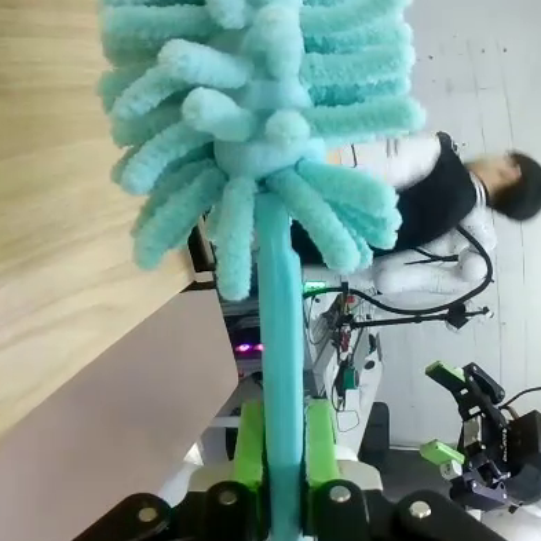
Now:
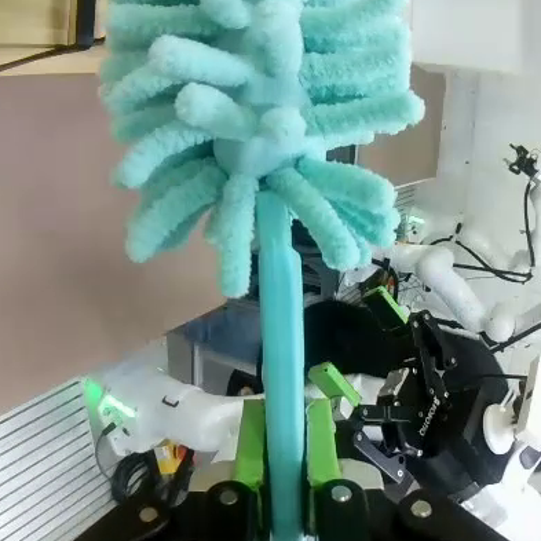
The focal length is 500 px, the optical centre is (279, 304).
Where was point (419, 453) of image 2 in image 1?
[508, 475]
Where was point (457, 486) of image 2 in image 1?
[537, 487]
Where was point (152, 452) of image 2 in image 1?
hidden
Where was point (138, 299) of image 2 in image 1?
[173, 414]
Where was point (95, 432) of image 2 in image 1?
out of view
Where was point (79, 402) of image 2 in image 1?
hidden
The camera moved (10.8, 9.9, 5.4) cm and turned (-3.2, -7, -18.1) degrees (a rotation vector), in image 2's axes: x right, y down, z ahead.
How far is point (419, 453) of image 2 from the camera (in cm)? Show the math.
Match in image 1: (508, 475)
Lens distortion: too large to triangulate
Depth: about 37.1 cm
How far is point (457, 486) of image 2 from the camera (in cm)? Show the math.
Match in image 1: (537, 487)
Lens distortion: too large to triangulate
Depth: about 37.1 cm
